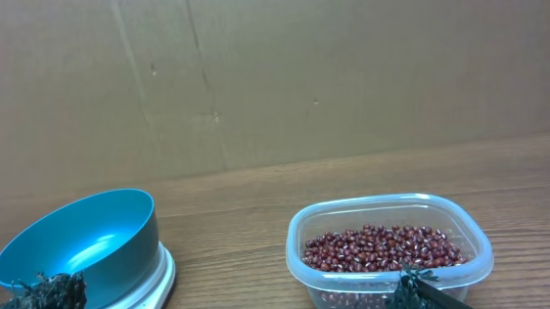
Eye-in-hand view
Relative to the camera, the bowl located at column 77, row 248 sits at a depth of 405 mm.
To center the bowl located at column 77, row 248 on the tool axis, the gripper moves 212 mm left and 184 mm down.
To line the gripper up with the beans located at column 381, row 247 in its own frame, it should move 132 mm right and 117 mm down.
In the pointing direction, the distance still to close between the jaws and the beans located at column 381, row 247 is 173 mm.
